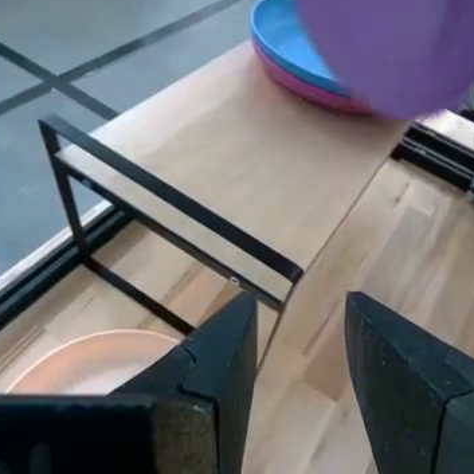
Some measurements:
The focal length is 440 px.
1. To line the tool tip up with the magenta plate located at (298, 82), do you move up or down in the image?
up
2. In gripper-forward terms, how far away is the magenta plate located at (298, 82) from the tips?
about 31.2 centimeters
